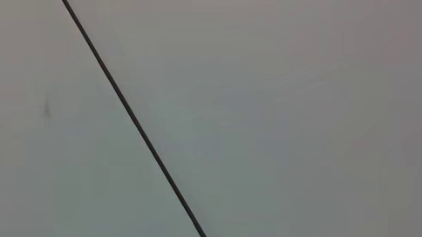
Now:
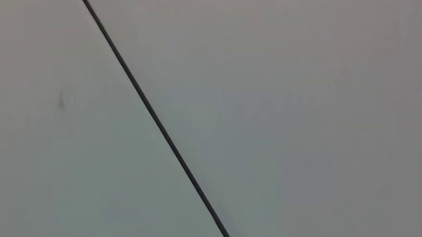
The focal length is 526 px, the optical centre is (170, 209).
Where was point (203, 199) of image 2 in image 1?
[183, 203]
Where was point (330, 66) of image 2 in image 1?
[307, 75]
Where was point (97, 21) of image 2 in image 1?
[80, 28]
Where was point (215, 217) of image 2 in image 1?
[195, 221]
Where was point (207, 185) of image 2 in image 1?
[187, 189]
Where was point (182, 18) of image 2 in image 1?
[164, 26]
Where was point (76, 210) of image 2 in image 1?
[58, 213]
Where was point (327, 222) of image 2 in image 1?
[302, 226]
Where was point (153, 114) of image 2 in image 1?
[134, 120]
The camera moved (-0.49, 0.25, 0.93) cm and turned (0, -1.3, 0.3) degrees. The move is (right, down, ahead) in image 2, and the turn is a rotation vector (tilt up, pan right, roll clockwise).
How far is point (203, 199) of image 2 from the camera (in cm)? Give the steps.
Same point in image 1: (183, 203)
Lens distortion: small
Corrected for the turn = (183, 203) rotated by (0, 1.3, -0.3) degrees = (195, 203)
Disparity in x = 195 − 203 = -8 px, too small to triangulate
Estimated depth ≈ 36.5 cm
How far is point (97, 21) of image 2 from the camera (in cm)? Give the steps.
Same point in image 1: (80, 28)
Lens distortion: small
Corrected for the turn = (80, 28) rotated by (0, 1.3, -0.3) degrees = (91, 29)
Disparity in y = 29 − 21 = 8 px, too small to triangulate
Estimated depth ≈ 40.6 cm
